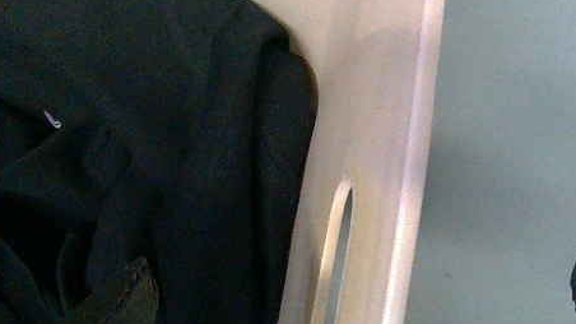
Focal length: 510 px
Q1. How far from the tips of my gripper is the black garment at [140, 126]?
A1. 136 millimetres

